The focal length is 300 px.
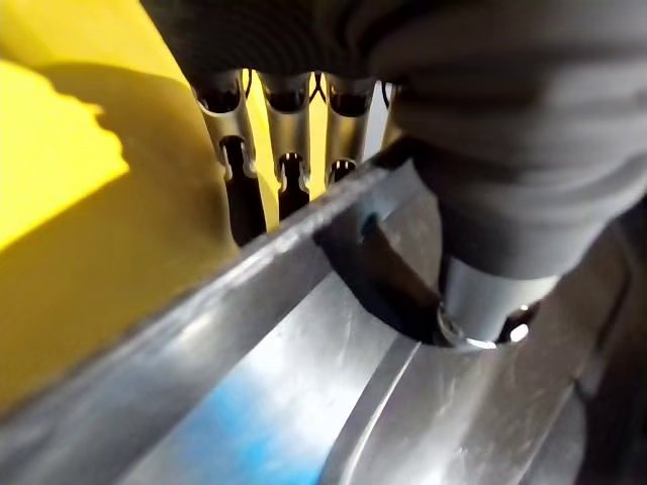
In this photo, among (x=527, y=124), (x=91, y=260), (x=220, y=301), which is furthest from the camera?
(x=91, y=260)

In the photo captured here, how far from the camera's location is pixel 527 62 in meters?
0.043

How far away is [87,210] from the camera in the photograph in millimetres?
136

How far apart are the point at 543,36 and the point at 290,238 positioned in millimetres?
56

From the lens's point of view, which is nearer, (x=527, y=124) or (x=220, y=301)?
(x=527, y=124)

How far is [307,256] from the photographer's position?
3.26 inches

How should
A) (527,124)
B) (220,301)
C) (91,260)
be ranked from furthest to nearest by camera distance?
1. (91,260)
2. (220,301)
3. (527,124)

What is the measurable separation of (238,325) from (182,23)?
79 millimetres

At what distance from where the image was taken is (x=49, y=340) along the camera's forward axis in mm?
122

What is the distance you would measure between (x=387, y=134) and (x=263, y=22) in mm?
37

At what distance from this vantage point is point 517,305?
8.3 cm

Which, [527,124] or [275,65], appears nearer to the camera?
[527,124]

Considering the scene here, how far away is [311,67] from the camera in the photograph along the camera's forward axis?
7.9cm

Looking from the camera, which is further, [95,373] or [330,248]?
[330,248]

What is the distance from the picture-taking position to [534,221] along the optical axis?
61mm

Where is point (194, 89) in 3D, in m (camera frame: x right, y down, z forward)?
(-0.041, -0.048, 0.092)

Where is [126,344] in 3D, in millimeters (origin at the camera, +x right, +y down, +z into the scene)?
(-41, 18, 60)

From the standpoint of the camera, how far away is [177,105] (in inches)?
6.30

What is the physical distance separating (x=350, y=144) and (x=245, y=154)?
4.1cm

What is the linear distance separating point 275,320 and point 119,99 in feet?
0.447

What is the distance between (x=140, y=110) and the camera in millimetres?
150

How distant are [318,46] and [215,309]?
0.071 m

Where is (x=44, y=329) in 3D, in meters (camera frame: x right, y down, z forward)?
(-0.114, 0.031, 0.121)
